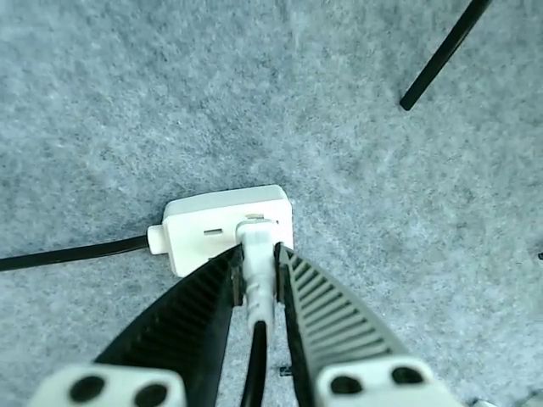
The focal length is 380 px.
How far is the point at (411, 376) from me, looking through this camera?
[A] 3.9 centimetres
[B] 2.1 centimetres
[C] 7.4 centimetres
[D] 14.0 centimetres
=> [C]
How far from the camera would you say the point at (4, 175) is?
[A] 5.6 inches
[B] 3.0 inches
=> [A]
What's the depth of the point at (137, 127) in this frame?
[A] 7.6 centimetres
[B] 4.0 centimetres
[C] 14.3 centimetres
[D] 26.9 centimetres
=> [C]
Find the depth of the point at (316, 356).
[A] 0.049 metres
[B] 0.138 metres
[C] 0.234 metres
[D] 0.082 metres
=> [D]
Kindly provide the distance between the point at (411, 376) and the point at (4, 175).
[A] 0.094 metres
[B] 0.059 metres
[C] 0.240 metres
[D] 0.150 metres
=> [D]
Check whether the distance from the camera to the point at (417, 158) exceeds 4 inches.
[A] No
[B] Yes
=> [B]
